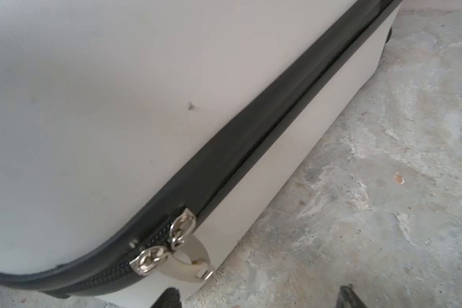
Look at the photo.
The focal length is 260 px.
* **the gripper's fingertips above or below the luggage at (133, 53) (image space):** below
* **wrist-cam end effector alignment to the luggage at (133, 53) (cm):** 3.3 left and 7.7 up
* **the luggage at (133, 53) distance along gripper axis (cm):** 2.0
